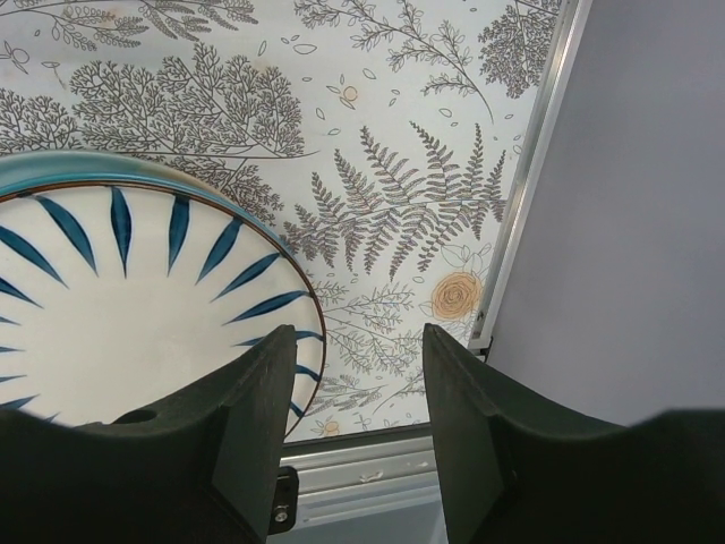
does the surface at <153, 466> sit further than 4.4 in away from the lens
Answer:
Nope
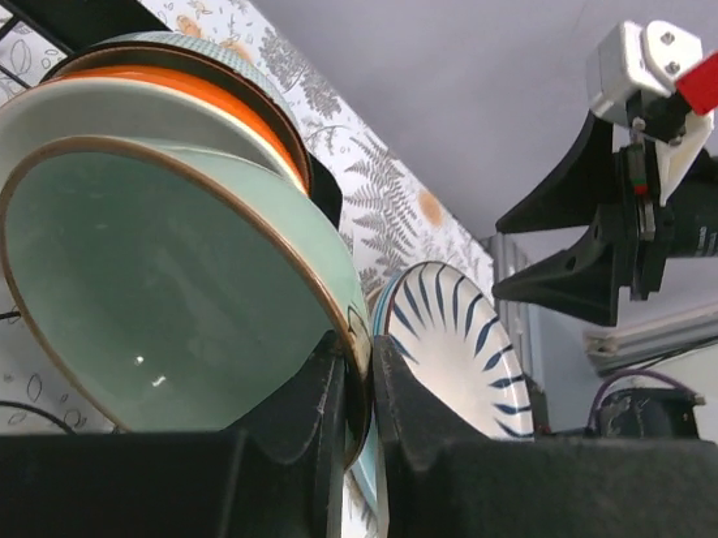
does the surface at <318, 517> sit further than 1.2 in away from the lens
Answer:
Yep
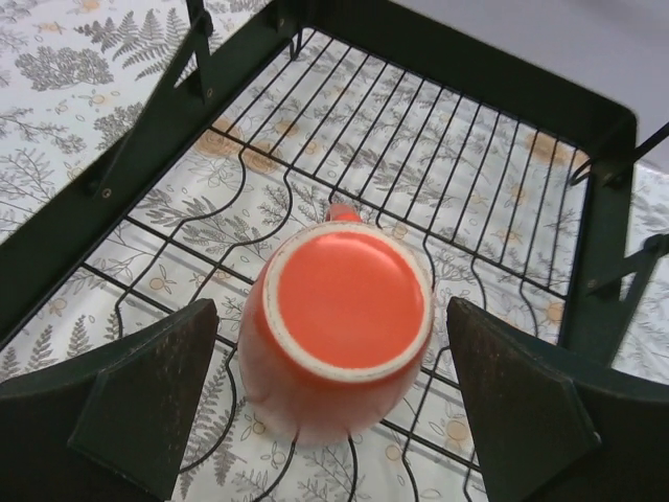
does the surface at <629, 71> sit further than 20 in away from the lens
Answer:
Nope
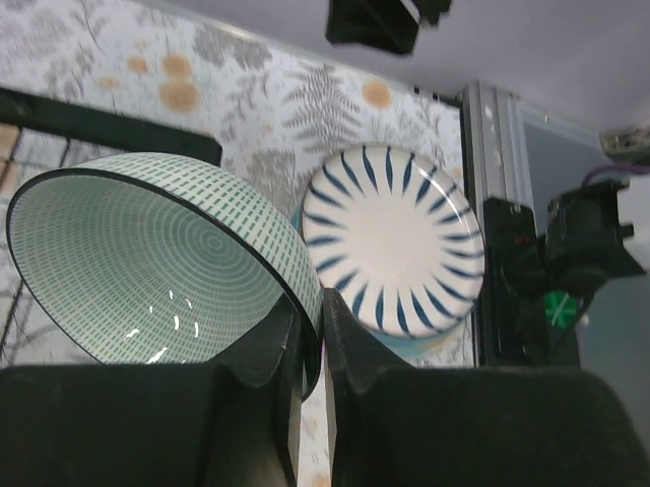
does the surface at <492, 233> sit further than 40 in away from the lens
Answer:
Nope
